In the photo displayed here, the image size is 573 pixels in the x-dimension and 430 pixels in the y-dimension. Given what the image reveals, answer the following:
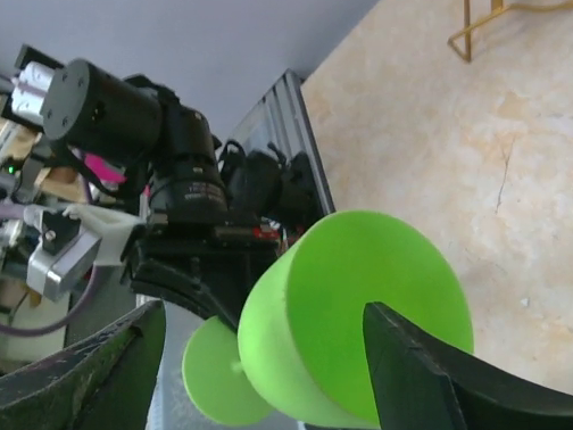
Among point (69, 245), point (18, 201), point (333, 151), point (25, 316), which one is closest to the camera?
point (69, 245)

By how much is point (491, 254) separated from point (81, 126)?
1.201 ft

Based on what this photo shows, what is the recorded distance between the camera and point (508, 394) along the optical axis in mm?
68

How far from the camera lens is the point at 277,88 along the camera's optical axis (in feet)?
2.758

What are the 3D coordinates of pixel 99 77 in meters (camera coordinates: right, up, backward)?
(-0.122, 0.089, -0.291)

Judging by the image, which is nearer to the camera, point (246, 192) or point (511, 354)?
point (511, 354)

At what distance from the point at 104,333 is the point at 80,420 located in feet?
0.108

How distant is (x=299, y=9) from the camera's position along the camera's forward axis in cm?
75.0

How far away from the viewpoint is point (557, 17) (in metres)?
0.454

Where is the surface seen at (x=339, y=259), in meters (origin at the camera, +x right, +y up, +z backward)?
(0.021, -0.018, -0.176)

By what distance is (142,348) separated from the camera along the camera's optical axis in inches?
4.42

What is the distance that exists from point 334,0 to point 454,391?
2.542 feet

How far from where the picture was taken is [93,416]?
0.260ft

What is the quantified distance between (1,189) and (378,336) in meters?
0.978

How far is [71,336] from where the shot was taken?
396.4cm

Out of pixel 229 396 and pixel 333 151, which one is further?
pixel 333 151

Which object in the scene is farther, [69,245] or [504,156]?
[504,156]

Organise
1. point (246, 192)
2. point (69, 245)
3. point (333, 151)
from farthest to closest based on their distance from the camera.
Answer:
point (333, 151), point (246, 192), point (69, 245)

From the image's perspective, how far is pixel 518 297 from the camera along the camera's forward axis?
390mm

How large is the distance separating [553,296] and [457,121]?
0.727 ft

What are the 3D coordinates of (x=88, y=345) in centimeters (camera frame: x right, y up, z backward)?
(-4.4, -2.9, -9.6)

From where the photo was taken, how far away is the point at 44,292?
269 mm

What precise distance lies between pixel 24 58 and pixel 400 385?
0.561 meters
